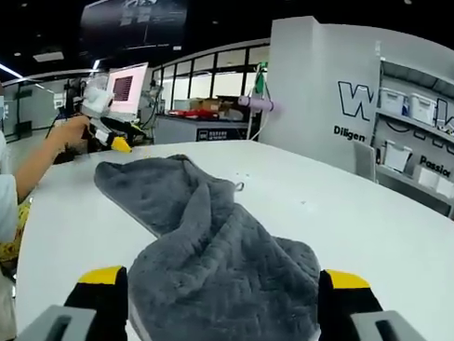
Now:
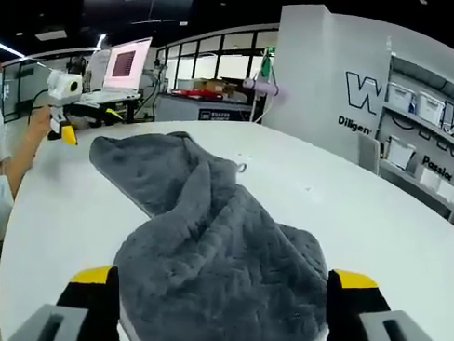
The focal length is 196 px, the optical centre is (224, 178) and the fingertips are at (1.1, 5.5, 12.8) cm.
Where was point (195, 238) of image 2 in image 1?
[199, 254]
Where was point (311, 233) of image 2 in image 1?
[306, 244]
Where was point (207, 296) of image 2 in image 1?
[212, 303]
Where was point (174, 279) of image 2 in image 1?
[182, 289]
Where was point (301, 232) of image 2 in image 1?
[297, 243]
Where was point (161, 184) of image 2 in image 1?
[165, 206]
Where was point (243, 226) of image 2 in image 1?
[241, 241]
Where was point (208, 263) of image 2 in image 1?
[212, 275]
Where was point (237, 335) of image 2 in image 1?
[240, 336]
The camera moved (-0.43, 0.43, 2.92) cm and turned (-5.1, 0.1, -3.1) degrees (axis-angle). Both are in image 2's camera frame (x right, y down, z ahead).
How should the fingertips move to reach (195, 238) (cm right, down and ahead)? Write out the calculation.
Same point in image 1: (199, 254)
Lens distortion: small
Without the rotation = (199, 254) rotated by (5.1, -0.1, 3.1) degrees = (196, 233)
Disparity in y = 233 - 238 = -5 px, too small to triangulate
Estimated depth ≈ 21.0 cm
Right of the camera ≈ -3.1 cm
Down from the camera ≈ 6.7 cm
Offset = (right, down, depth) - fingertips = (-3.1, 6.7, 21.0) - (1.1, 5.5, 12.8) = (-4.2, 1.2, 8.2) cm
Is that point where the fingertips would close? no
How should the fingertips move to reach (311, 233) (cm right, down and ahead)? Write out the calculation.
Same point in image 1: (306, 244)
Lens distortion: significant, but it mostly cancels in the depth
Without the rotation = (306, 244) rotated by (5.1, -0.1, 3.1) degrees = (300, 229)
Disparity in x = 300 - 311 = -11 px
Pixels from centre = 300 - 224 = 76 px
Depth = (focal length × move right - pixels from centre × move ahead) / disparity = (196 × (-0.43) - 76 × 2.92) / (-11) = (-84.28 - 221.92) / (-11) = -306.2 / (-11) = 27.8 cm
Right of the camera ≈ 13.7 cm
Down from the camera ≈ 8.7 cm
Offset = (right, down, depth) - fingertips = (13.7, 8.7, 27.8) - (1.1, 5.5, 12.8) = (12.6, 3.2, 15.0) cm
Is that point where the fingertips would close? no
